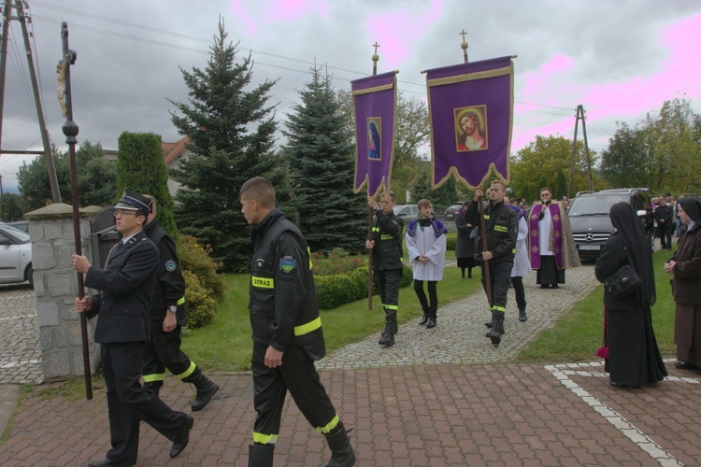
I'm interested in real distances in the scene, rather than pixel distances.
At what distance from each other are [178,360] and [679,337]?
17.6 feet

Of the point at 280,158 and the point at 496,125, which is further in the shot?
the point at 280,158

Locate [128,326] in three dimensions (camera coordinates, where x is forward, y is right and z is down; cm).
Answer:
(357, -161, 68)

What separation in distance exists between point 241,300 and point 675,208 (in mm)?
19625

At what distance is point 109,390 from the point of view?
369cm

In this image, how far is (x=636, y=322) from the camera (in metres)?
4.89

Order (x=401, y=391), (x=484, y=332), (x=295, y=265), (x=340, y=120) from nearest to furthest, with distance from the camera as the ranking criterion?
(x=295, y=265) < (x=401, y=391) < (x=484, y=332) < (x=340, y=120)

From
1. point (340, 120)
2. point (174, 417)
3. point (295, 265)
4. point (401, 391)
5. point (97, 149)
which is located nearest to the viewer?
point (295, 265)

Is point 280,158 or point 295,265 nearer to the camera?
point 295,265

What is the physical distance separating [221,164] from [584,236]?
11.0 meters

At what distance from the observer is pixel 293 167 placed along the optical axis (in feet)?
60.1

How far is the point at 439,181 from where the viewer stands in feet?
23.4

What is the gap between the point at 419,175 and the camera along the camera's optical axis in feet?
149

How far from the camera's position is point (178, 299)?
4398 mm

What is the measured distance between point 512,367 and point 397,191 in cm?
4395

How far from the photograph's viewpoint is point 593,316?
7977mm

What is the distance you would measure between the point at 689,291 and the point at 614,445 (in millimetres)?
2440

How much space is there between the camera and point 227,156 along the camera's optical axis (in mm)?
13859

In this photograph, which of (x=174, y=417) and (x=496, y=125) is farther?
(x=496, y=125)

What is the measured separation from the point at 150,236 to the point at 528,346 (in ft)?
16.1

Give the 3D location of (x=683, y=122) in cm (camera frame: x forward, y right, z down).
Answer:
(3700, 2510, -834)

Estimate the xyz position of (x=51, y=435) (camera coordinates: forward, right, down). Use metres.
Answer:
(4.33, -2.63, 1.78)

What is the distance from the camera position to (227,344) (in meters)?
6.84
